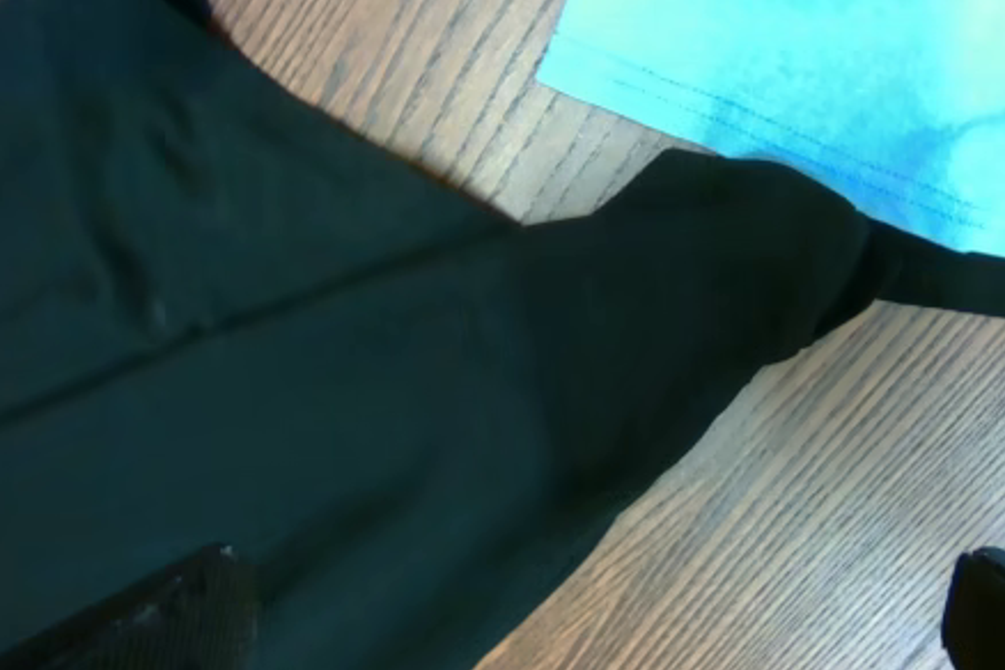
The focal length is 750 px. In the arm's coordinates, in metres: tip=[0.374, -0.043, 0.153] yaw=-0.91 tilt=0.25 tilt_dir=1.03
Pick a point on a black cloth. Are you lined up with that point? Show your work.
Black cloth: at (226, 340)
Where the gripper would land: (644, 326)
Offset right in the picture ≈ -0.152 m
Offset up in the picture ≈ -0.011 m
Picture right, in the arm's axes = (cos(yaw), sin(yaw)) = (cos(-0.91), sin(-0.91)) = (0.614, -0.790)
Picture up, in the arm's axes = (-sin(yaw), cos(yaw)) = (0.790, 0.614)
Move = offset right · picture right + offset up · picture up = -0.152 · (0.614, -0.790) + (-0.011) · (0.790, 0.614) = (-0.102, 0.113) m
Goal = tip + move = (0.374, -0.043) + (-0.102, 0.113) = (0.272, 0.070) m
Distance to move = √((-0.102)² + 0.113²) = 0.152 m
Lined up (within 0.02 m)? 0.152 ≥ 0.02, so no
